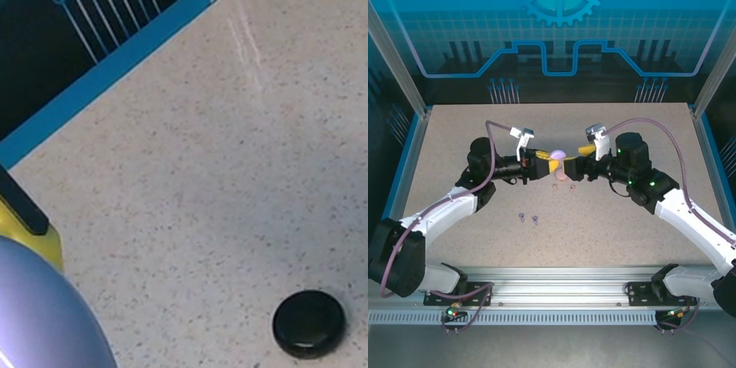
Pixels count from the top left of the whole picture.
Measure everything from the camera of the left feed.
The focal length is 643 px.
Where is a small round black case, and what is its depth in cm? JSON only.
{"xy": [309, 322], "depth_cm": 41.9}
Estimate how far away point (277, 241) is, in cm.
50.0
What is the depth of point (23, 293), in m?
0.09
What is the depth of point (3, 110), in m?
0.75
